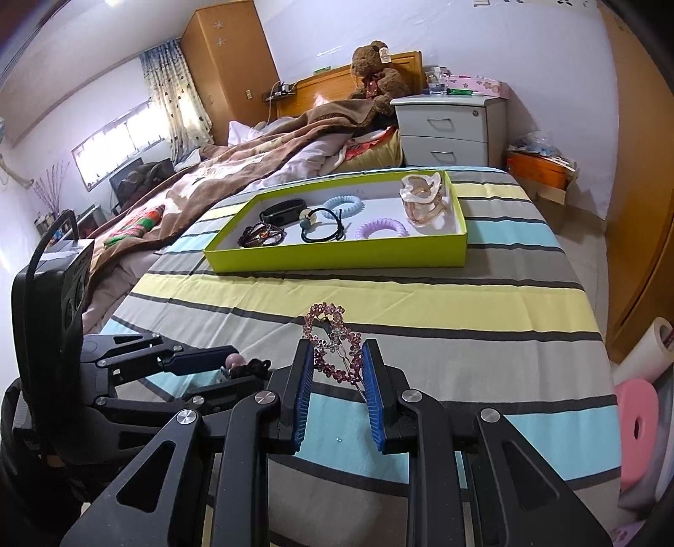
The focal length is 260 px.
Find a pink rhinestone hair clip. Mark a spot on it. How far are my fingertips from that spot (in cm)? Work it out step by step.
Where the fingertips would meet: at (337, 354), depth ≈ 12.9 cm
Pink rhinestone hair clip: at (321, 312), depth ≈ 14.2 cm
Ahead = object depth - fingertip depth = 14.2 - 12.9 = 1.3 cm
Right of the fingertips ≈ -0.8 cm
Down from the fingertips ≈ -2.0 cm
Straight-line distance = √(ahead² + right² + down²) = √(1.3² + (-0.8)² + (-2.0)²) = 2.5 cm
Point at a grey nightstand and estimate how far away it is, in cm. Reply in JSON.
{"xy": [443, 130], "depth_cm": 81.0}
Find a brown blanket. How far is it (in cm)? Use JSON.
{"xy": [183, 209], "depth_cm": 71.1}
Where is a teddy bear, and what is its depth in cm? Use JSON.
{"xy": [384, 84], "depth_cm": 91.5}
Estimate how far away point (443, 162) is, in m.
0.907
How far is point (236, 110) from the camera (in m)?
1.745
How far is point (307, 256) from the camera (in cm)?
23.8
